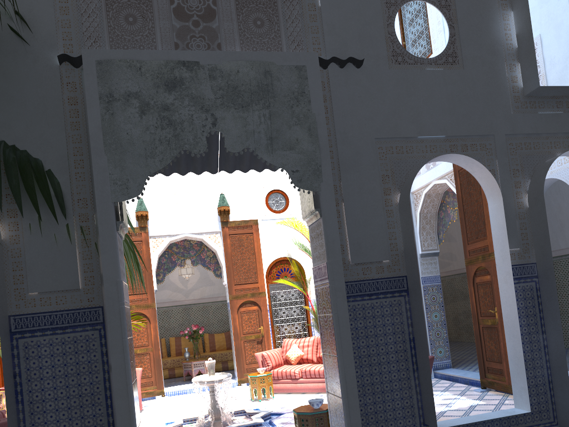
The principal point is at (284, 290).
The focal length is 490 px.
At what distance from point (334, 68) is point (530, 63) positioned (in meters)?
1.37

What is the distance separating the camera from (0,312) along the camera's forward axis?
8.01 ft

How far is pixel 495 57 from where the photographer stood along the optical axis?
10.9 ft

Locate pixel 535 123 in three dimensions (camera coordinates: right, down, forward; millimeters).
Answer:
(1732, -1150, 3360)

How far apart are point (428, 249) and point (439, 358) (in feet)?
4.61

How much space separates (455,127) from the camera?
10.6 ft

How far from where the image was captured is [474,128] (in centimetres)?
325

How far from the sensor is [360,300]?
3.00 metres

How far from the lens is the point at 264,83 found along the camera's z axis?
264 centimetres

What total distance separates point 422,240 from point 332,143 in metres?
3.54

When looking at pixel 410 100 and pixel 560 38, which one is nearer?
pixel 410 100

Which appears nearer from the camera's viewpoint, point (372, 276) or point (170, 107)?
point (170, 107)

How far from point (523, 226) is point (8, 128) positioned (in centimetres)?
320

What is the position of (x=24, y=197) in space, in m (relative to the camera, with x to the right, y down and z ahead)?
(-1.39, -0.50, 2.60)

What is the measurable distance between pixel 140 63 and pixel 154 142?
1.36 feet

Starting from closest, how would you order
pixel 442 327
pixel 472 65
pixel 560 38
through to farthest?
1. pixel 472 65
2. pixel 560 38
3. pixel 442 327

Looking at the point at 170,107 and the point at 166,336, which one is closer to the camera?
the point at 170,107

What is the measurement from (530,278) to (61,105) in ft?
10.1

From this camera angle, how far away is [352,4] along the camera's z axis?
10.2 feet

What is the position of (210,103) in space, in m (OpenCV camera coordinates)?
(-0.39, -0.99, 2.58)

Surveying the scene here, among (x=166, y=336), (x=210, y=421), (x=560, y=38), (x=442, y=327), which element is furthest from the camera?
(x=166, y=336)

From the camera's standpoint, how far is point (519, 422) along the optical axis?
3.18m

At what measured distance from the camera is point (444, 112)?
10.5 feet
